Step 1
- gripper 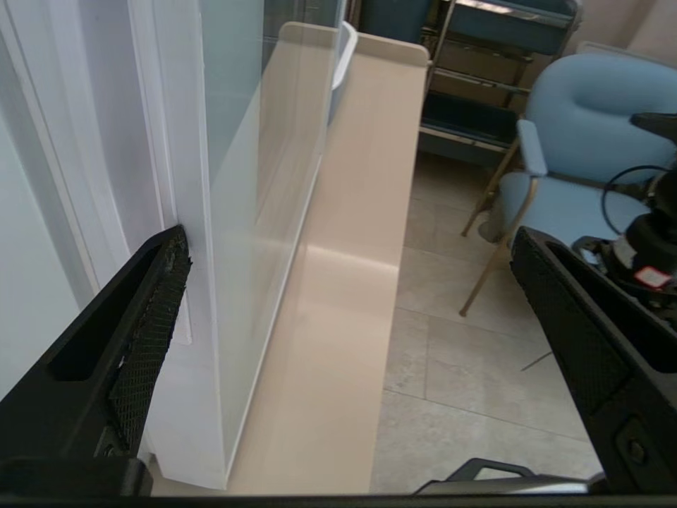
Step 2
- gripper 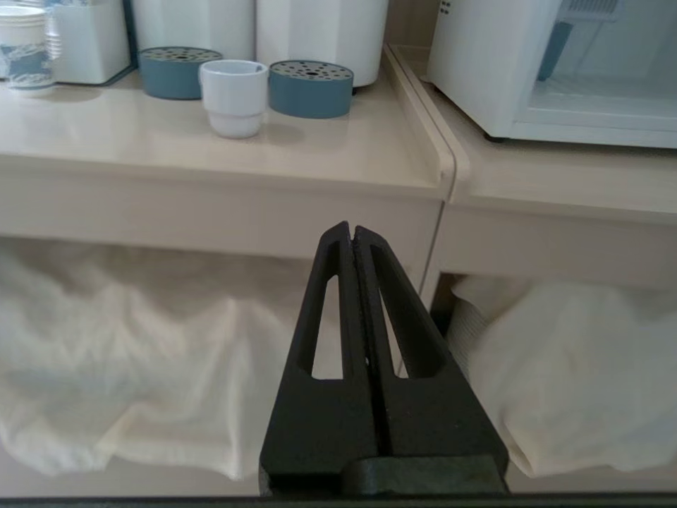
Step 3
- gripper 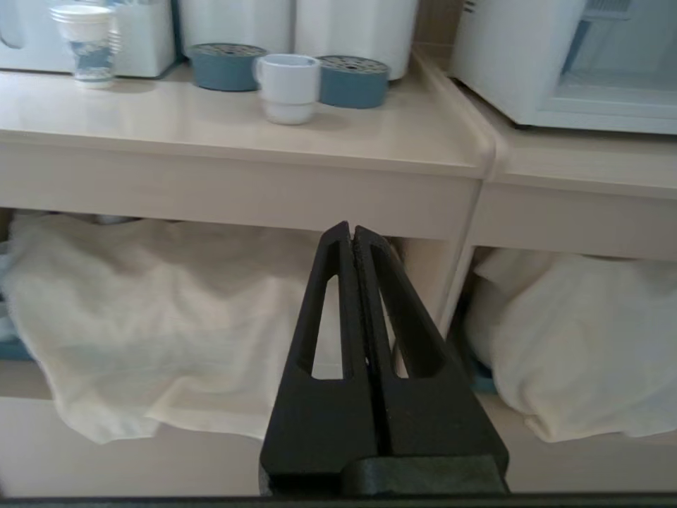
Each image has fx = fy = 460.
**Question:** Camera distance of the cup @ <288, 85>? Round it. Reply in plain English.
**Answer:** 56 centimeters or so.

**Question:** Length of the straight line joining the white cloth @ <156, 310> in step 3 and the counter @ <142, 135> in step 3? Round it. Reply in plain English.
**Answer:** Looks like 36 centimeters.

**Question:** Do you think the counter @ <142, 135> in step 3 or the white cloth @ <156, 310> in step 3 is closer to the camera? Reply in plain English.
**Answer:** It's the counter.

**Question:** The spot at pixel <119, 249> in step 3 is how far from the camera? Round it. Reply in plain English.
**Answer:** Around 81 centimeters.

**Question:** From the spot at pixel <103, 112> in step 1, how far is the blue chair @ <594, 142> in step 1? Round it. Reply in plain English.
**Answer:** About 173 centimeters, straight-line.

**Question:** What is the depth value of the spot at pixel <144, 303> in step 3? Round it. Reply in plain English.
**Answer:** 77 centimeters.

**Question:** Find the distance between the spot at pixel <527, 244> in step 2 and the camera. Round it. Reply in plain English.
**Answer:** 52 centimeters, roughly.

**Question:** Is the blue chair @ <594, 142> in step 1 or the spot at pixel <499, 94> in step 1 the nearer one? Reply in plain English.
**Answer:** It's the blue chair @ <594, 142> in step 1.

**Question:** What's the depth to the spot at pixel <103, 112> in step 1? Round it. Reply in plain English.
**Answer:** Depth: 10 centimeters.

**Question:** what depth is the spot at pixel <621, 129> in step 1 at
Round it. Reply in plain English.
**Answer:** About 151 centimeters from the camera.

